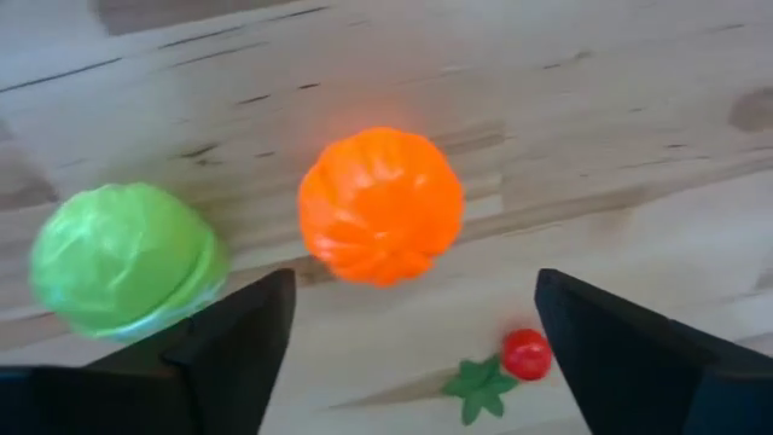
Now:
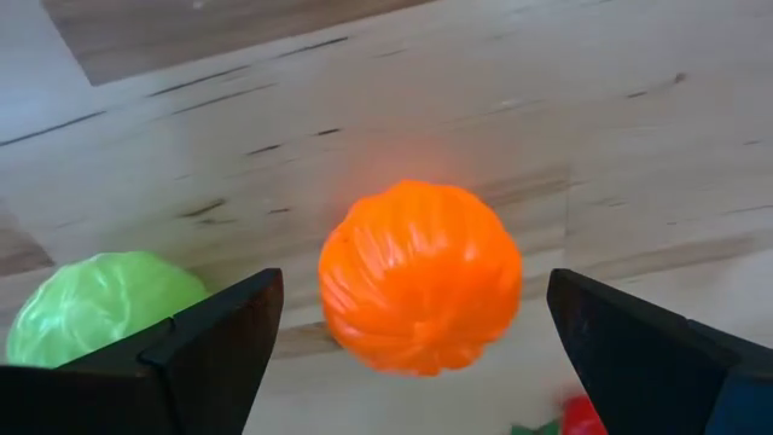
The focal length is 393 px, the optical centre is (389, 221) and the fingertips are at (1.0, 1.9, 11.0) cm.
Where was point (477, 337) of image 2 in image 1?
[427, 248]
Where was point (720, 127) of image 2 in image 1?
[615, 96]
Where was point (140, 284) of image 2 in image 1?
[151, 205]
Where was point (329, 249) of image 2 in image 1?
[307, 181]
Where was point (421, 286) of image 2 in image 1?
[383, 205]
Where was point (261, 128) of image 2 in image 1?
[251, 81]
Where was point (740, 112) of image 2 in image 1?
[630, 85]
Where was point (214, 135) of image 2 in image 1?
[211, 85]
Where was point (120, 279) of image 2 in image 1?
[134, 200]
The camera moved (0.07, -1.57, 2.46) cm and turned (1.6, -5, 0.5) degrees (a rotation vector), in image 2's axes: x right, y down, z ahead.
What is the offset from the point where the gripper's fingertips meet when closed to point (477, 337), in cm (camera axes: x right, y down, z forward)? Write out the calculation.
Same point in image 1: (427, 248)
Lens distortion: small
Without the rotation = (427, 248) rotated by (-1.6, 5, -0.5) degrees = (462, 259)
Disparity in y = 259 - 337 = -78 px
Pixels from centre = 259 - 221 = 38 px
Depth = (focal length × move down - pixels from centre × move ahead) / disparity = (393 × (-1.57) - 38 × 2.46) / (-78) = (-617.01 - 93.48) / (-78) = -710.49 / (-78) = 9.1 cm
Right of the camera = (x - centre x) × depth / focal length = (477 - 389) × 9.1 / 393 = 2.0 cm
Down from the camera = (y - centre y) × depth / focal length = (337 - 221) × 9.1 / 393 = 2.7 cm
From the fingertips = (right, down, depth) - fingertips = (2.0, 2.7, 9.1) - (1.0, 1.9, 11.0) = (1.0, 0.8, -1.9) cm
Is that point where the fingertips would close? yes
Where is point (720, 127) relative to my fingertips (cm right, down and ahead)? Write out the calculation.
Same point in image 1: (615, 96)
Lens distortion: small
Without the rotation = (615, 96) rotated by (-1.6, 5, -0.5) degrees = (660, 99)
Disparity in x = 660 - 720 = -60 px
Pixels from centre = 660 - 389 = 271 px
Depth = (focal length × move right - pixels from centre × move ahead) / disparity = (393 × 0.07 - 271 × 2.46) / (-60) = (27.51 - 666.66) / (-60) = -639.15 / (-60) = 10.7 cm
Right of the camera ≈ 9.2 cm
Down from the camera ≈ -2.6 cm
From the fingertips = (right, down, depth) - fingertips = (9.2, -2.6, 10.7) - (1.0, 1.9, 11.0) = (8.2, -4.5, -0.3) cm
Is that point where the fingertips would close? no
